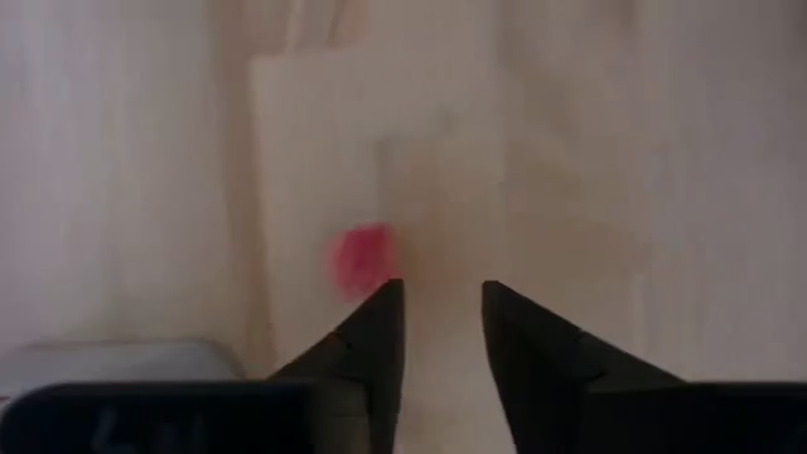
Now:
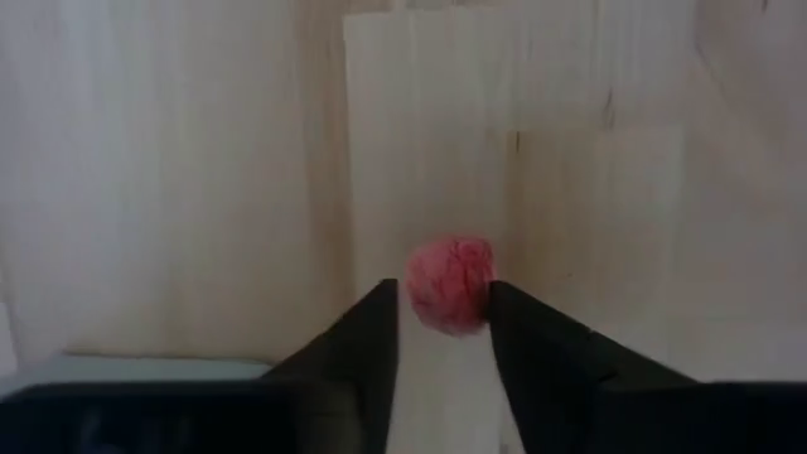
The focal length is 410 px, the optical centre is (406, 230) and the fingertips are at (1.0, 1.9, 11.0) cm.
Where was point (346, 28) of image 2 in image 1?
[255, 72]
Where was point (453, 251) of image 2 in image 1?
[356, 236]
